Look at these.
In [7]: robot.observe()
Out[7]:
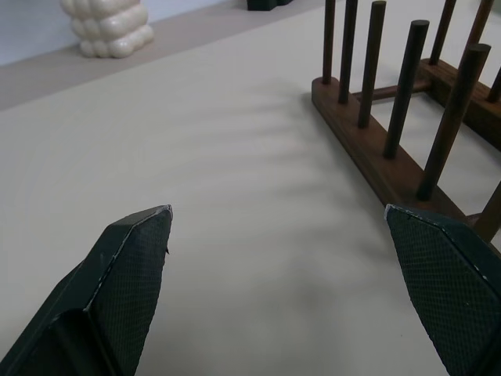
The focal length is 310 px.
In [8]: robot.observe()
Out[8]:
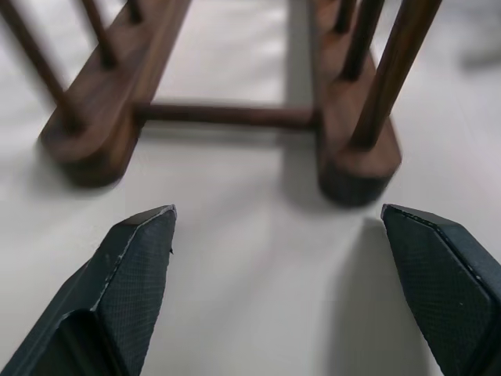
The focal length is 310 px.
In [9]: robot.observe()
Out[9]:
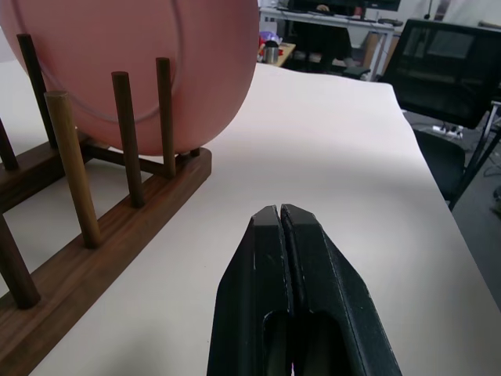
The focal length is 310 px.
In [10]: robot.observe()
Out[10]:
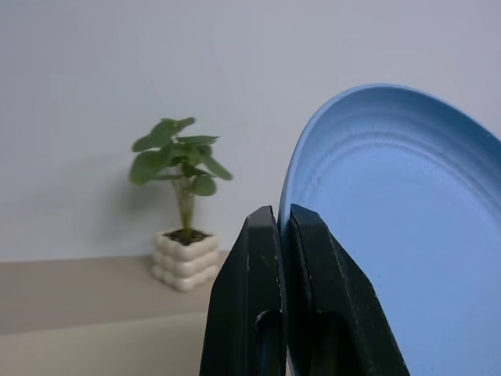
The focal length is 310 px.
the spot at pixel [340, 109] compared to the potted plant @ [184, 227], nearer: spot at pixel [340, 109]
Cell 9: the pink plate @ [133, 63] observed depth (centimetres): 19
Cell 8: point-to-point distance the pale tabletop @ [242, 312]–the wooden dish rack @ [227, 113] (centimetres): 7
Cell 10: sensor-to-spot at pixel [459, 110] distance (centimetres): 18
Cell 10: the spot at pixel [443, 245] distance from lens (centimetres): 16
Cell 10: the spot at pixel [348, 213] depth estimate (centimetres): 14
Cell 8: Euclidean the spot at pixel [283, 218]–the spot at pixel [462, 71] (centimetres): 12
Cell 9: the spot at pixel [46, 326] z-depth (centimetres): 12
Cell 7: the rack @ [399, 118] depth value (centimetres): 17
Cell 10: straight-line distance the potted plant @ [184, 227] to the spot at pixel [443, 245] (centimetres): 43
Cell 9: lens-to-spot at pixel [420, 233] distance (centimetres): 23
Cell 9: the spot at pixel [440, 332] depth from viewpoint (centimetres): 16
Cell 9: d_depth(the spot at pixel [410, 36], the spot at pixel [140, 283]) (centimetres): 116
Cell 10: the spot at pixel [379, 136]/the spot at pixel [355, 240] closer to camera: spot at pixel [355, 240]
